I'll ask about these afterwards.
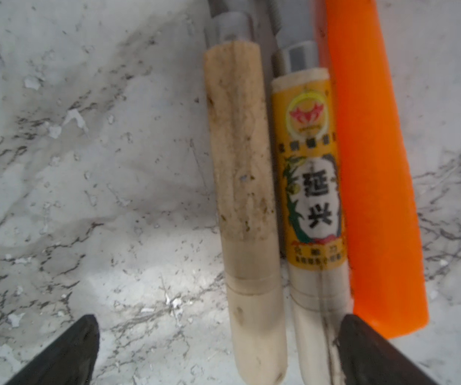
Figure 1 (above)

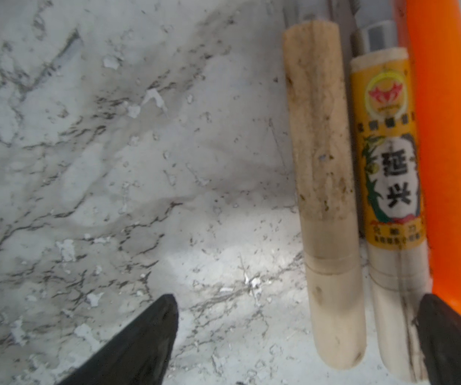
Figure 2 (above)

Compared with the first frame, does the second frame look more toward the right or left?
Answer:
left
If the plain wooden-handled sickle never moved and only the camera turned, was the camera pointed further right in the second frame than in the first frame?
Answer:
no
